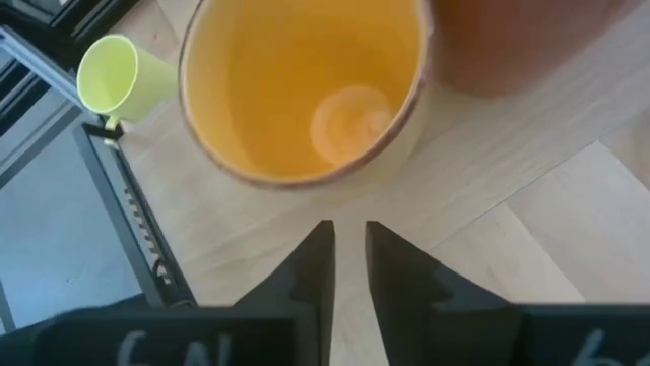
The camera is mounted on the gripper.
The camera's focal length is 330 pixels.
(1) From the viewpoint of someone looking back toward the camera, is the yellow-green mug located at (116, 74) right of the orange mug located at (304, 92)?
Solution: yes
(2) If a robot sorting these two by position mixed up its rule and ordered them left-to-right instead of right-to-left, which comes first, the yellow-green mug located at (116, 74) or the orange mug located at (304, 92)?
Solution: the yellow-green mug
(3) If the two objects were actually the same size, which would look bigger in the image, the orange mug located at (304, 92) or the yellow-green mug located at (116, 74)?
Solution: the orange mug
